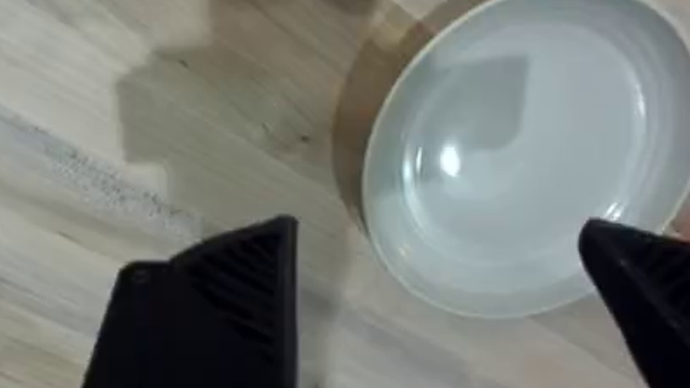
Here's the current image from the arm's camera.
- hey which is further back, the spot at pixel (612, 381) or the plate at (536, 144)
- The spot at pixel (612, 381), it's more distant.
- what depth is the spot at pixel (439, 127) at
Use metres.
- Close to 0.322 metres.
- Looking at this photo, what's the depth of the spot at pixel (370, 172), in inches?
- Around 12.6 inches.
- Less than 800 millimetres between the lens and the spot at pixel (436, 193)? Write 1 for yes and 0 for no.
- 1
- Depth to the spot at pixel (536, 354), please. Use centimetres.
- About 40.6 centimetres from the camera.
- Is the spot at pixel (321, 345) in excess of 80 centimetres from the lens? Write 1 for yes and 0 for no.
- 0
